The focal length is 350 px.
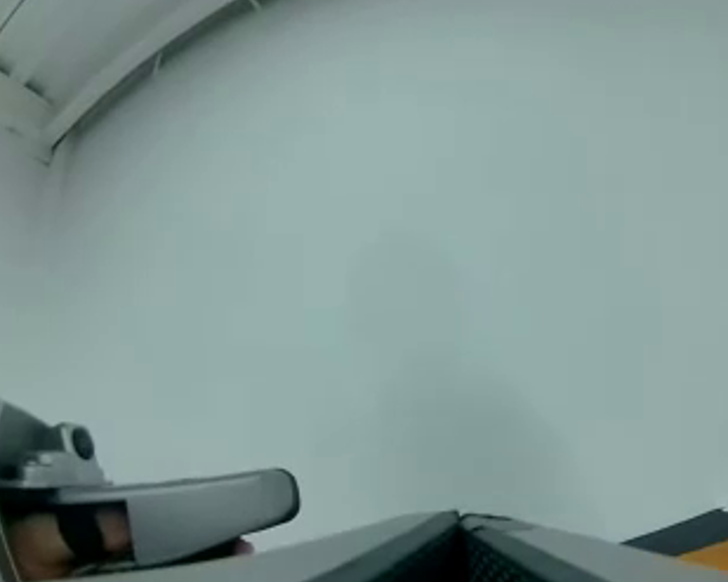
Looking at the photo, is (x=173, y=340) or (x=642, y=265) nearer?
(x=642, y=265)

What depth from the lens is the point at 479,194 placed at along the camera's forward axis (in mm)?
789

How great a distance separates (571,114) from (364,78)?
61.5 centimetres

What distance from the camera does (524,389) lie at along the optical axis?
25.03 inches

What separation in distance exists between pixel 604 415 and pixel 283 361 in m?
0.73

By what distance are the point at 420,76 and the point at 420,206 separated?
43.7 centimetres

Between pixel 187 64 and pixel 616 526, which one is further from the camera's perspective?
pixel 187 64

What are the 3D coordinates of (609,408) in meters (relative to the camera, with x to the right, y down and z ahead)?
(0.471, 0.225, 0.556)

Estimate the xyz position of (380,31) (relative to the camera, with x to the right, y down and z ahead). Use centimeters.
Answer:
(1.5, -86.7, 109.0)

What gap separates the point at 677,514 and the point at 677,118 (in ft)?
3.11

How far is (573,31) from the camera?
82.4 cm

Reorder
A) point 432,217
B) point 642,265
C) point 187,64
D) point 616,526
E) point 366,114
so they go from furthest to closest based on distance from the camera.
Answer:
point 187,64 > point 366,114 > point 432,217 > point 642,265 > point 616,526

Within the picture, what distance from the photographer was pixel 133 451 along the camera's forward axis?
3.401 feet

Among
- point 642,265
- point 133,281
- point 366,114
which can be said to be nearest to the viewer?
point 642,265

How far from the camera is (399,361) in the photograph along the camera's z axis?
75.7cm

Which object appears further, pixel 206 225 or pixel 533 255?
pixel 206 225

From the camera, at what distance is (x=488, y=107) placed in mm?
848

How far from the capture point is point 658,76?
69.0 centimetres

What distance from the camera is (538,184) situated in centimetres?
74.0

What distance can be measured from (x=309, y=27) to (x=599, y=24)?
39.53 inches

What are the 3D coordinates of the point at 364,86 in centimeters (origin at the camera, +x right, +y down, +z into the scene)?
(-2.1, -61.6, 103.1)

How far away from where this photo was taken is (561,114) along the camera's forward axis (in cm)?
76.6

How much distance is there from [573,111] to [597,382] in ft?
2.21
